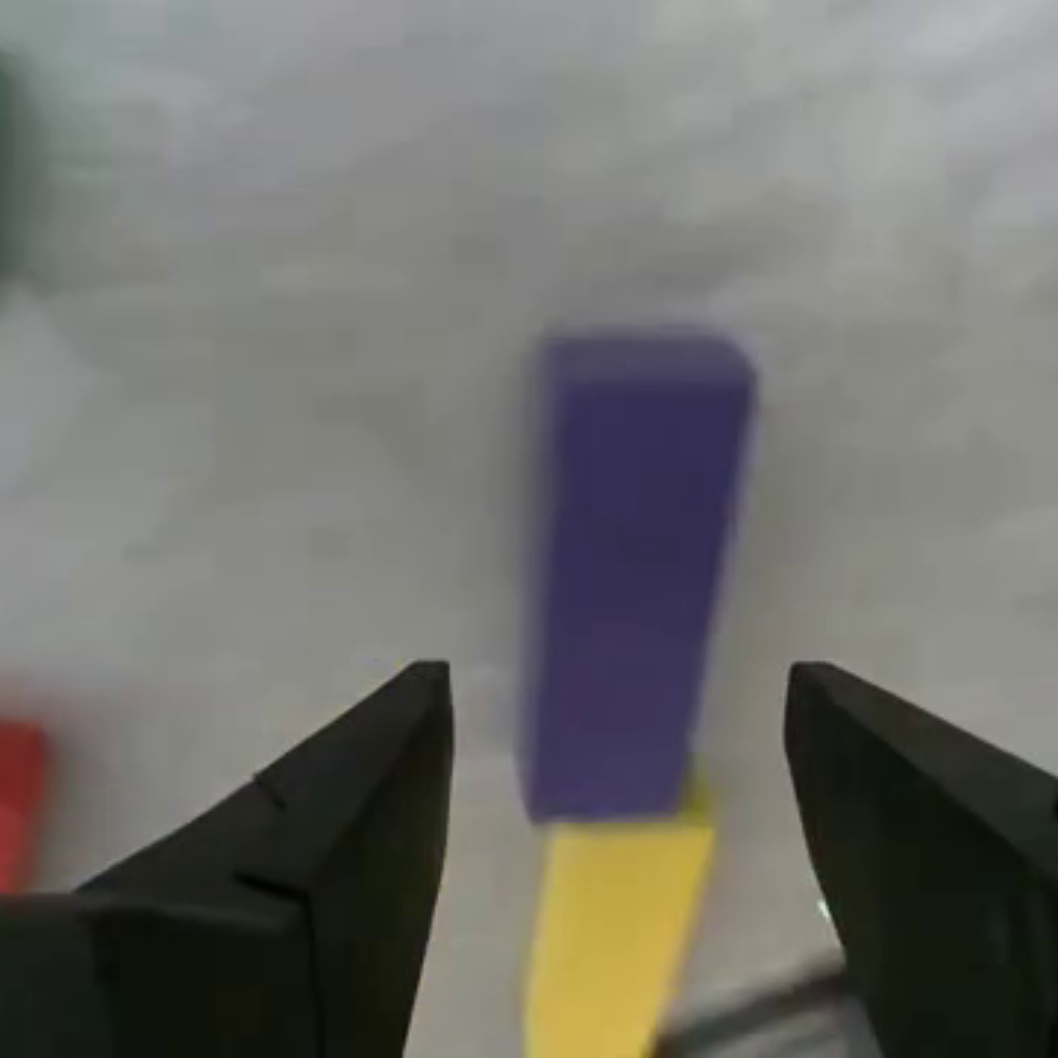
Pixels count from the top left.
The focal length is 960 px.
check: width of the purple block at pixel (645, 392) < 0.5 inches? No.
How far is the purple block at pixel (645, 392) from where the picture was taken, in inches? Approx. 4.5 inches.
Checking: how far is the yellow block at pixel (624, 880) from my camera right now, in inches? Approx. 6.7 inches.
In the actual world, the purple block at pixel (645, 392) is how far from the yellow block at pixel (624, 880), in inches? Approx. 3.8 inches.
